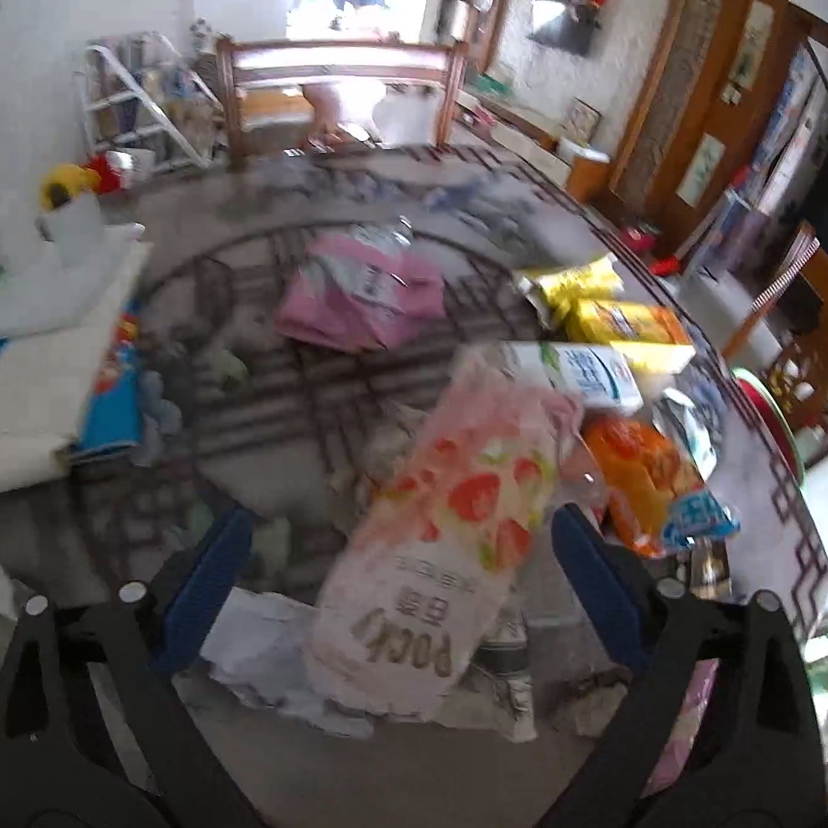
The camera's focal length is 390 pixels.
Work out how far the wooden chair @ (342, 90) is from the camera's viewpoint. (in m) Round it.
I'd say 0.49 m.
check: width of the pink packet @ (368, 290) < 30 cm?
Yes.
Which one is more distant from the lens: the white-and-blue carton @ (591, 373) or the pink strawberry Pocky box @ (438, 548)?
My answer is the white-and-blue carton.
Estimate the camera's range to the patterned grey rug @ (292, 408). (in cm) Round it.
The patterned grey rug @ (292, 408) sits about 26 cm away.
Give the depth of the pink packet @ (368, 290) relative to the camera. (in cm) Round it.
Estimated at 25 cm.
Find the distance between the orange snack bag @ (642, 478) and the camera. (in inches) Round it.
Estimated at 8 in.
